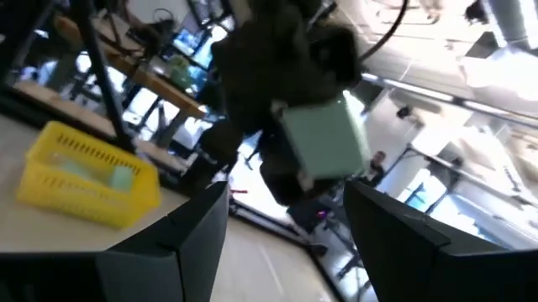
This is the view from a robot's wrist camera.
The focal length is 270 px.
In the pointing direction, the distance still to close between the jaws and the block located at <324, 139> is 2.3 centimetres.
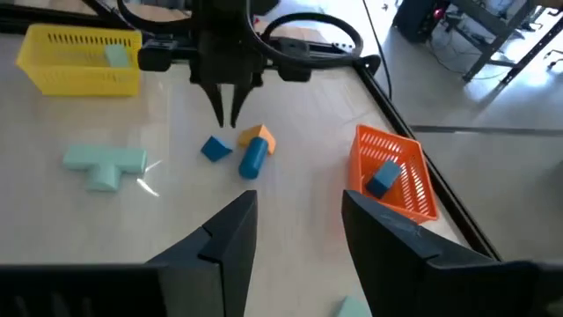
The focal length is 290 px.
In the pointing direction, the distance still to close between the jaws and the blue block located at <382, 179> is 28.8 centimetres.
